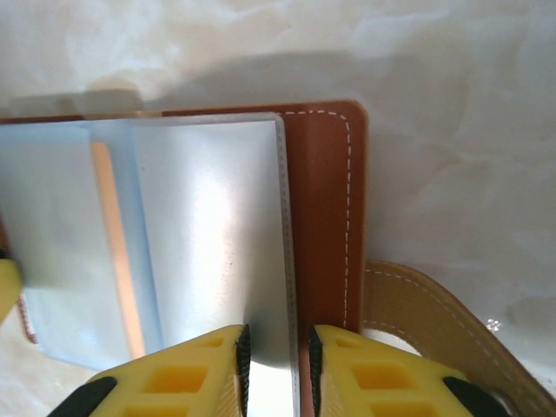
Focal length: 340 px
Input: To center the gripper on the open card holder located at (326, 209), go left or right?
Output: Right, no doubt.
